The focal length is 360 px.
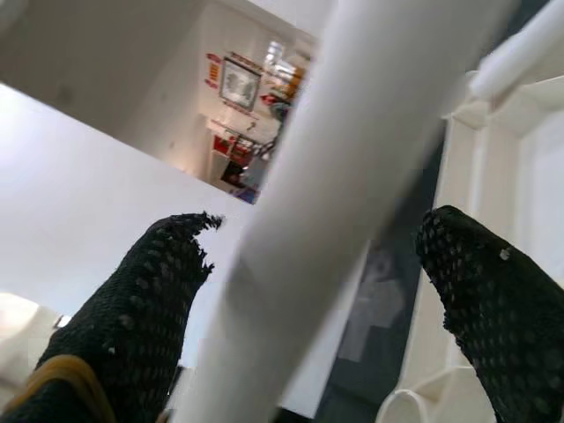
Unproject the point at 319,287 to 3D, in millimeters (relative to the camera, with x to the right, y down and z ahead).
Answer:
(9, 19, 83)

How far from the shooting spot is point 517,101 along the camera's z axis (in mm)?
291

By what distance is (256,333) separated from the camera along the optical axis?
0.087 metres

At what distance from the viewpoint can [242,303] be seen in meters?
0.086

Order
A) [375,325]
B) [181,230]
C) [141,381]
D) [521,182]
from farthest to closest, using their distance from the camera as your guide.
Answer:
[375,325]
[521,182]
[181,230]
[141,381]

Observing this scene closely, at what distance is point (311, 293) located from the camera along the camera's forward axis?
8.3 centimetres

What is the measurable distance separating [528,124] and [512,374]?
0.304m

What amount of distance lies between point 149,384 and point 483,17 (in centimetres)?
10.0

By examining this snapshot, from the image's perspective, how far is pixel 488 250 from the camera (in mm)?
77

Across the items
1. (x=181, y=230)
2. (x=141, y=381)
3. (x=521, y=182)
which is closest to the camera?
(x=141, y=381)

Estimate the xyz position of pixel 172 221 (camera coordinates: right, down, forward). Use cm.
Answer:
(-2.7, 0.4, 8.5)

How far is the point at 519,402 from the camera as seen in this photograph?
2.51 inches

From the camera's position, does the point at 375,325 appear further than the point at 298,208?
Yes

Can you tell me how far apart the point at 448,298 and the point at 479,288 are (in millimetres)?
10

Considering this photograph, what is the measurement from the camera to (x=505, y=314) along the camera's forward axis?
68 mm

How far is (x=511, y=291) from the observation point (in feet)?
0.224

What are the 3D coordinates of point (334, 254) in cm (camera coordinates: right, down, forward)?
(1.2, 1.1, 8.2)

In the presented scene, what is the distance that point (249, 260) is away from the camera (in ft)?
0.277

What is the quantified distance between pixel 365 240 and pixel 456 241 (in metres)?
0.021

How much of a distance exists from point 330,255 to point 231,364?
3.9 cm

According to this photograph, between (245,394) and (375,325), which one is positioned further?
(375,325)

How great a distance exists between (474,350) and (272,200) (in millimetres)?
54

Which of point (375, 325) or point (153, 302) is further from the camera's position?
point (375, 325)
